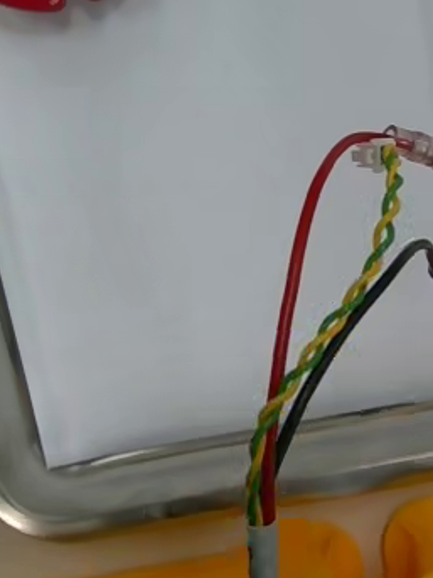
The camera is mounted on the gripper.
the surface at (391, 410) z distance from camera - 27.6 cm
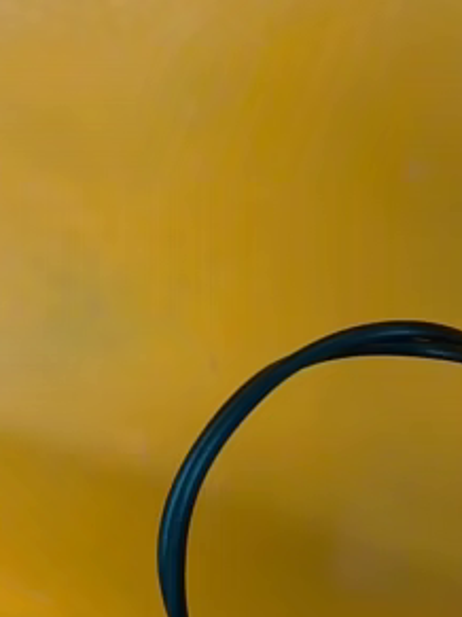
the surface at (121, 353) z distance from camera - 16.0 cm
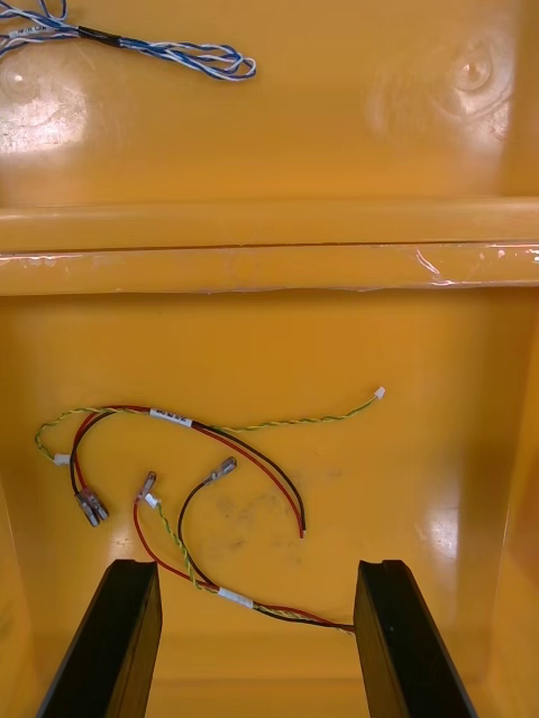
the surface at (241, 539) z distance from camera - 26.5 cm
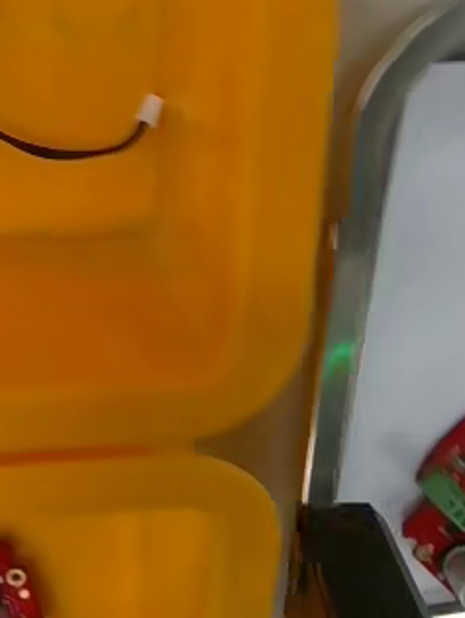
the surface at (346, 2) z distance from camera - 20.4 cm
